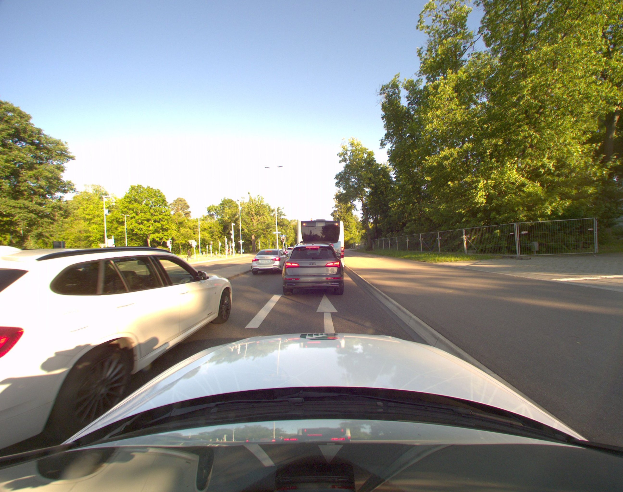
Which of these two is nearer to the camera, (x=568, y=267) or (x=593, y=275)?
(x=593, y=275)

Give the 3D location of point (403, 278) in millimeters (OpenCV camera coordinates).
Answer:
(3281, 1255, 8722)

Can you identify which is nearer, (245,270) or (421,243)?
(245,270)

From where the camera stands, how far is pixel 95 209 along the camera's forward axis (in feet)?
228

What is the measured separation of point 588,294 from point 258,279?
1030 cm

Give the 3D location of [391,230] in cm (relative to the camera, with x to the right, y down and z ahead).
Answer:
(1244, -236, 3819)

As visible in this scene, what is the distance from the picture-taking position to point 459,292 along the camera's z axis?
595 centimetres

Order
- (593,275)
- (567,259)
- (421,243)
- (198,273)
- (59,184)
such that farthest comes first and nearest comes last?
(59,184) → (421,243) → (567,259) → (593,275) → (198,273)

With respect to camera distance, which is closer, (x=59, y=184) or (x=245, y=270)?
(x=245, y=270)

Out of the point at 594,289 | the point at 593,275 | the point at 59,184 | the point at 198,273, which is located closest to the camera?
the point at 198,273

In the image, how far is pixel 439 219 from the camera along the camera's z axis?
19.5 meters

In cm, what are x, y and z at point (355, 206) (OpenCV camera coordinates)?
(739, -715, 4395)

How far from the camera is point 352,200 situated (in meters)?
41.1

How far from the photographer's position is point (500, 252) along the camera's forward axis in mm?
15525

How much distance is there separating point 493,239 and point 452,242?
341 centimetres

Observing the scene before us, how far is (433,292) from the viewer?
6.18m

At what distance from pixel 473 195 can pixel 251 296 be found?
56.3 ft

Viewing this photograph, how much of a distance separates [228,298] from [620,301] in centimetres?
767

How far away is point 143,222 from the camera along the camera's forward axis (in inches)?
2562

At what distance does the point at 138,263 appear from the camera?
2665 millimetres

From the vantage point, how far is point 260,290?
8.17 meters

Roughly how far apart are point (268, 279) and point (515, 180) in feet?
56.1

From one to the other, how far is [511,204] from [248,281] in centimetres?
1650
